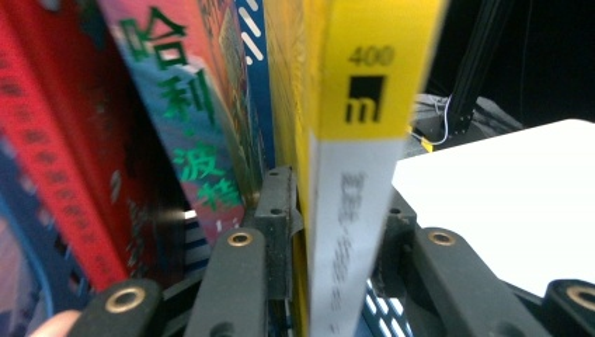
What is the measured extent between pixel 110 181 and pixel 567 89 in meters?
1.440

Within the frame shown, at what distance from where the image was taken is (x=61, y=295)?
0.150 metres

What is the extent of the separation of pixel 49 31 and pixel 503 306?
106 mm

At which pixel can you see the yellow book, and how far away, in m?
(355, 174), 0.052 m

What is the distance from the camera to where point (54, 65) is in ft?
0.224

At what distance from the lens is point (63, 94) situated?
72 millimetres

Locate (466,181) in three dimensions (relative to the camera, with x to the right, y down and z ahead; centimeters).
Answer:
(18.6, 1.4, 33.2)

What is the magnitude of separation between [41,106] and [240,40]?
6.48 inches

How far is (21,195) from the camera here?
14.1 cm

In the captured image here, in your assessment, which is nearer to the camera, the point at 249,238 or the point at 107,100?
the point at 249,238

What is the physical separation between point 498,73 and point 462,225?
4.223ft

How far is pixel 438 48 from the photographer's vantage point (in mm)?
1331

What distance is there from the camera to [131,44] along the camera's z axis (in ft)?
0.205

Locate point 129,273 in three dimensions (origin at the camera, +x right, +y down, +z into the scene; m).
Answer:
(-0.058, 0.036, 0.106)

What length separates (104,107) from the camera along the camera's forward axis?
0.098m

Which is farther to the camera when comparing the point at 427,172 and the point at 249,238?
the point at 427,172

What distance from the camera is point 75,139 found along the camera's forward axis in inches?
3.01
